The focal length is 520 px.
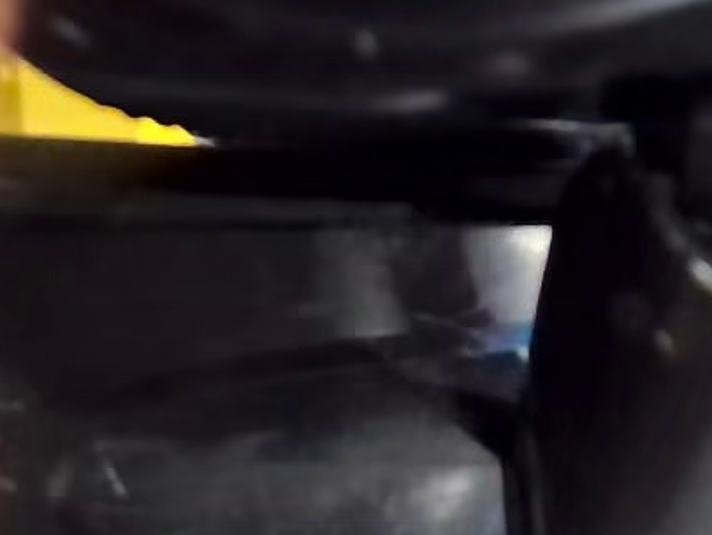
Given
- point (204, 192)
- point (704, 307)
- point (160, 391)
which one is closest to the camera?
point (704, 307)

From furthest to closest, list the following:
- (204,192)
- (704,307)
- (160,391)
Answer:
(160,391) → (204,192) → (704,307)

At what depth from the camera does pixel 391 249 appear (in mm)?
80

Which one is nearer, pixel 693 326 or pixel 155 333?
pixel 693 326

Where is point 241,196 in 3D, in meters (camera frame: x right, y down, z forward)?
(-0.014, -0.009, 0.072)

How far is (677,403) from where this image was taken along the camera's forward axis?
0.049m

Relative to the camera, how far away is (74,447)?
0.099m

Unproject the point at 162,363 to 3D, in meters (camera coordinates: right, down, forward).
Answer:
(-0.030, 0.015, 0.089)

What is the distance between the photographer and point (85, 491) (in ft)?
0.336

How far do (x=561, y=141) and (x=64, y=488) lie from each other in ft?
0.335

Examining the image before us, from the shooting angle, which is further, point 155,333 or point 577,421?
point 155,333

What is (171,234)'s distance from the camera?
0.256ft

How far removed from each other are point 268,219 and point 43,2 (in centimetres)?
3.1

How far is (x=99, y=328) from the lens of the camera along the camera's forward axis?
8.8 centimetres

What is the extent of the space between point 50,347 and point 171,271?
24 mm

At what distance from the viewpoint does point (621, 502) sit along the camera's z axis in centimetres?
5.9

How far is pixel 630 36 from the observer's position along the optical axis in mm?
46

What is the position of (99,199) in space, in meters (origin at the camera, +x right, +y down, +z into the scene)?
(-0.032, -0.008, 0.073)

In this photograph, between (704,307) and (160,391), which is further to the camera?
(160,391)

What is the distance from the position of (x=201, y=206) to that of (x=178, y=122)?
0.011 meters

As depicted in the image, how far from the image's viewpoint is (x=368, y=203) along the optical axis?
0.234ft
